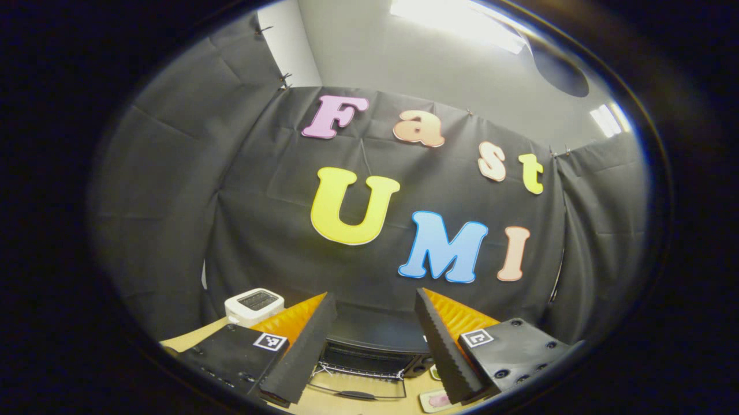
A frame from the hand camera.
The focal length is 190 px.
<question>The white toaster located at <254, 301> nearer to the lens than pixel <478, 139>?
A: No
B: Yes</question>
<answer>B</answer>
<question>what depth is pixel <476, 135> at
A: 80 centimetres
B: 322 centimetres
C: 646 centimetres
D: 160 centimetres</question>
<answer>A</answer>
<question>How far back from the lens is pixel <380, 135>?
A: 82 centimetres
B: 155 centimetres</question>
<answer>A</answer>
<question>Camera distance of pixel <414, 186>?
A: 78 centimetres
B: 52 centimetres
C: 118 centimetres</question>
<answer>A</answer>
